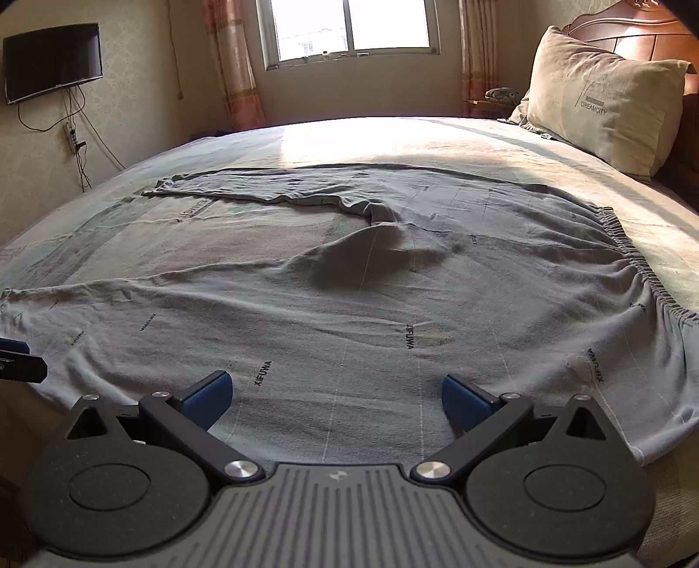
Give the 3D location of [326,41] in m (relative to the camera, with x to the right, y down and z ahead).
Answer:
(-0.103, -2.106, 2.030)

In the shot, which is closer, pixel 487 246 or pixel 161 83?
pixel 487 246

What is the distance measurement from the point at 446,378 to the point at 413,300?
77 millimetres

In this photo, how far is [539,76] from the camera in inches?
27.94

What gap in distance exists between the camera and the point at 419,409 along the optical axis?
0.142 meters

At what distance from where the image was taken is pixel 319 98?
87.41 inches

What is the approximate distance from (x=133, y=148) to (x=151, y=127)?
0.855 feet

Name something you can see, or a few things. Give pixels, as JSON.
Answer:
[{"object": "wall TV", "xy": [52, 60]}, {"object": "elastic waistband", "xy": [633, 256]}, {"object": "window", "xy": [349, 26]}, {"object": "beige pillow", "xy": [607, 104]}]

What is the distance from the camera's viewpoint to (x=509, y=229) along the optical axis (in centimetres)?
27.0

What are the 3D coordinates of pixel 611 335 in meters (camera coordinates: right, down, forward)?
(0.169, 0.022, 0.148)

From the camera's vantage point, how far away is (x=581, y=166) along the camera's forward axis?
483mm

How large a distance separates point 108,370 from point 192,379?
0.077 m

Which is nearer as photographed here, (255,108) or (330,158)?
(330,158)

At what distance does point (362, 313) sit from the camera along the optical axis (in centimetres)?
20.3

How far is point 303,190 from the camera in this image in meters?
0.430

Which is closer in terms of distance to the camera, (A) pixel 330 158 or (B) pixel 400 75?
(A) pixel 330 158

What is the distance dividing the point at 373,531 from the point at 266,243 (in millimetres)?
292

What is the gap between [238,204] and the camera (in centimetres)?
43.5
